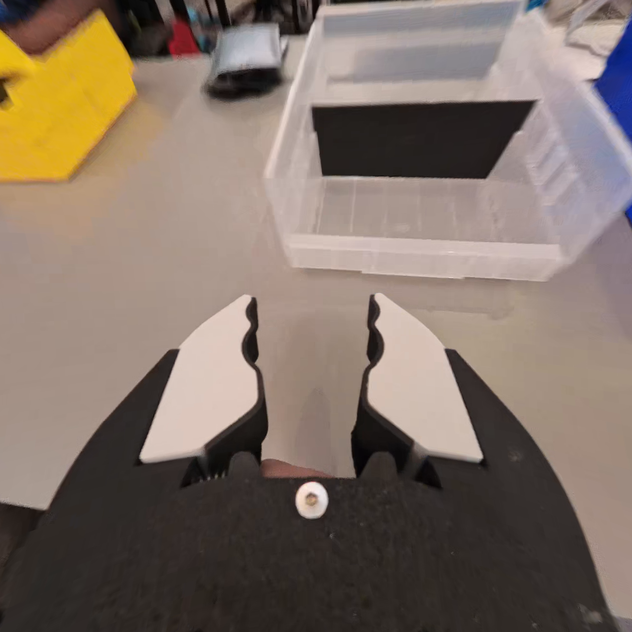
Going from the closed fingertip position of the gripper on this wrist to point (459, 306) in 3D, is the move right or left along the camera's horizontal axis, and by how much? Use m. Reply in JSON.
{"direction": "right", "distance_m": 0.125}

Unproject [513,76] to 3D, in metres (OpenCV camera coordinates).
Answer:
(0.201, -0.244, 0.271)

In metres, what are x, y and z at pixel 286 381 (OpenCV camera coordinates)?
(-0.023, 0.052, 0.210)

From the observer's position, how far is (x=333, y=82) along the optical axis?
36.2 cm

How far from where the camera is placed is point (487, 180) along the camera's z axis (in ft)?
0.965

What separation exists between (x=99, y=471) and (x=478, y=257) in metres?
0.230

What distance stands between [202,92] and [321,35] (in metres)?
0.246

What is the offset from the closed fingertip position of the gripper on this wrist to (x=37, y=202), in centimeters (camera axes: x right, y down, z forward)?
(-39.1, -15.0, 23.0)

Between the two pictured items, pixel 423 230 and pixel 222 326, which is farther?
pixel 423 230

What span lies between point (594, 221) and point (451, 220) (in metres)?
0.117

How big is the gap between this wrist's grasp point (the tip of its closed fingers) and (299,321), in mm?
93

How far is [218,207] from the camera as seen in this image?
12.13 inches

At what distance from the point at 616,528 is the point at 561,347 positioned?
0.372 feet

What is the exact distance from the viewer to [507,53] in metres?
0.284

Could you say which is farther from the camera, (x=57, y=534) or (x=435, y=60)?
(x=435, y=60)

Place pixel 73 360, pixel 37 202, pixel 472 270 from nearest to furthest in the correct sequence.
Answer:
pixel 472 270, pixel 73 360, pixel 37 202

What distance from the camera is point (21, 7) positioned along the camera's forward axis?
583mm

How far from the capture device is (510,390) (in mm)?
195

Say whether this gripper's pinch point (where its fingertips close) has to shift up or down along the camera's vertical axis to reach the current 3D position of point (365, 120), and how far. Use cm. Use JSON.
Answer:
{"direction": "up", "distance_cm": 17.6}

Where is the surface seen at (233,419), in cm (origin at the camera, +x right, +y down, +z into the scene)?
(-2.1, 2.6, 6.8)

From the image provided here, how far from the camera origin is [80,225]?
33.3cm

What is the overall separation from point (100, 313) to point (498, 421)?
315mm

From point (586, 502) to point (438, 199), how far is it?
27.2 centimetres

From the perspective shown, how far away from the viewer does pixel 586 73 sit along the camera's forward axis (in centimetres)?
36.8

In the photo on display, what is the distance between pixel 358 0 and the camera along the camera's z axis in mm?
1296

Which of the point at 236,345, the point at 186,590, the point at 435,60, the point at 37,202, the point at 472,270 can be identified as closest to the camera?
the point at 186,590
